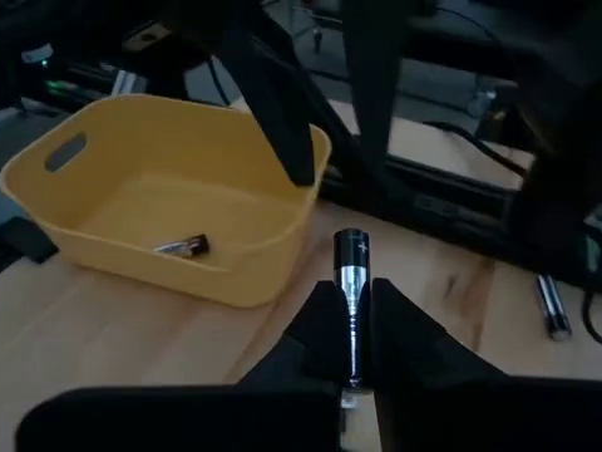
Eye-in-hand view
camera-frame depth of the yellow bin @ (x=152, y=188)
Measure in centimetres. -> The camera sees the yellow bin @ (x=152, y=188) at a depth of 38 centimetres.
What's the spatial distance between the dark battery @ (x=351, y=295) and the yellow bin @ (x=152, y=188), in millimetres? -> The 3D distance between the dark battery @ (x=351, y=295) and the yellow bin @ (x=152, y=188) comes to 325 millimetres.
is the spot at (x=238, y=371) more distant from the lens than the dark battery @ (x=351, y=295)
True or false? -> true
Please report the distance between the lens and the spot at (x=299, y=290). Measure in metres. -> The distance from the camera to the spot at (x=299, y=290) is 0.31 metres.
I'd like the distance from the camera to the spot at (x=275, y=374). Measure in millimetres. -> The camera sees the spot at (x=275, y=374) at a depth of 61 millimetres.
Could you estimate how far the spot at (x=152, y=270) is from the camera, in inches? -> The spot at (x=152, y=270) lies at roughly 11 inches from the camera.
